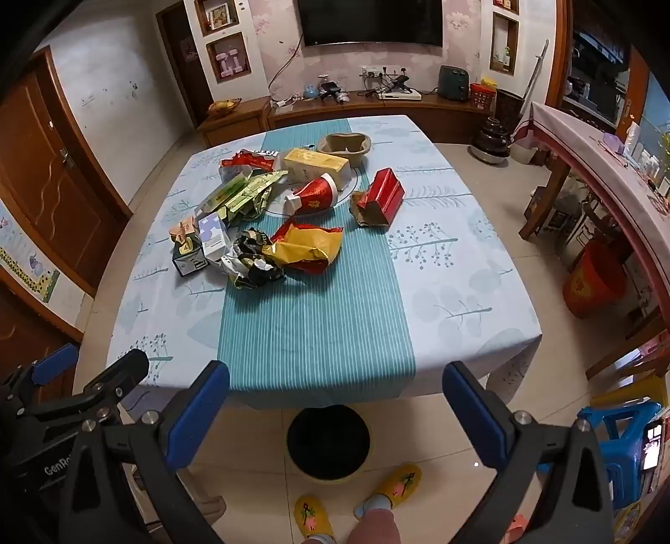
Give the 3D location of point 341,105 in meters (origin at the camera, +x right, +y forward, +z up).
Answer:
(0.034, 1.437, 1.255)

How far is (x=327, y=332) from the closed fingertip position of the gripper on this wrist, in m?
0.158

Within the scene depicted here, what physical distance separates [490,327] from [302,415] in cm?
55.4

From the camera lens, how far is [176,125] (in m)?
2.293

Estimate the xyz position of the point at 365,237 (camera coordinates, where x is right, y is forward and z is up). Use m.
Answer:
(0.042, 0.355, 0.072)

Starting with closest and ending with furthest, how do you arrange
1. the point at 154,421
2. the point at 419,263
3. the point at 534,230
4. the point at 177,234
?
the point at 154,421, the point at 419,263, the point at 177,234, the point at 534,230

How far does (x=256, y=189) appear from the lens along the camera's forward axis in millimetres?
379

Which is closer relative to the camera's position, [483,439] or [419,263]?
[483,439]

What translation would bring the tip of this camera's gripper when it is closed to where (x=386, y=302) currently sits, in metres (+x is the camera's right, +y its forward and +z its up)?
(0.058, 0.169, 0.020)

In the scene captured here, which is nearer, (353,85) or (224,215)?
(224,215)

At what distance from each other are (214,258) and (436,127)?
1956 mm

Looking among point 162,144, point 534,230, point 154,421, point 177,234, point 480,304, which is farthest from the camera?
point 162,144

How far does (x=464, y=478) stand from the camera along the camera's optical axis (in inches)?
24.53

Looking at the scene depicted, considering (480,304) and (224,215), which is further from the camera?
(224,215)

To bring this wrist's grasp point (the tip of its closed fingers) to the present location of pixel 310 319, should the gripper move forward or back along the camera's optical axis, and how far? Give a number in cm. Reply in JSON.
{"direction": "forward", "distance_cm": 16.7}

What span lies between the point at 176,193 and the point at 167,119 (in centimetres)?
290.4

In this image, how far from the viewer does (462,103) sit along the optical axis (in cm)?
144.8

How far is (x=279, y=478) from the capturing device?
702 millimetres

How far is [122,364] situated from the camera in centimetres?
10.0

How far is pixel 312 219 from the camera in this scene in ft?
1.259

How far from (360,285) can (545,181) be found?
2.215 m

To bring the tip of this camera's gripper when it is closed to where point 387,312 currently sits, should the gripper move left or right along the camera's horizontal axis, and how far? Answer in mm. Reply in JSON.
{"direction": "right", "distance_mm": 59}

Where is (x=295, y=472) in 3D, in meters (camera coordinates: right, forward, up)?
(-0.142, 0.713, -0.638)

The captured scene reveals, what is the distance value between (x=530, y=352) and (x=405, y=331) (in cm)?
19.5

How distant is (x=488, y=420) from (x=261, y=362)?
250 mm

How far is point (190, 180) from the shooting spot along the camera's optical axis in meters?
0.522

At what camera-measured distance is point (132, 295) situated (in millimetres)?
349
